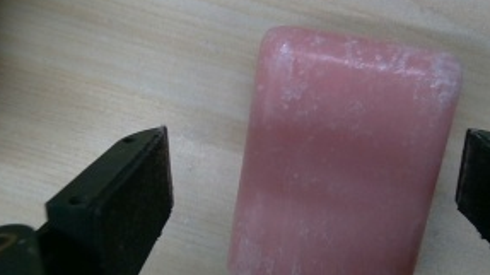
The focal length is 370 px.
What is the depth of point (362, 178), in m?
0.095
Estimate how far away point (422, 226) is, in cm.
9.7
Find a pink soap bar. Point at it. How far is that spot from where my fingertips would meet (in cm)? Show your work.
Where the fingertips would meet: at (311, 153), depth ≈ 11.2 cm
Pink soap bar: at (352, 110), depth ≈ 9.2 cm
Ahead = object depth − fingertip depth = 9.2 − 11.2 = -2.0 cm
Right of the fingertips ≈ 0.9 cm
Down from the fingertips ≈ -1.2 cm
Straight-line distance = √(ahead² + right² + down²) = √((-2.0)² + 0.9² + (-1.2)²) = 2.5 cm
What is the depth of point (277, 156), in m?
0.097
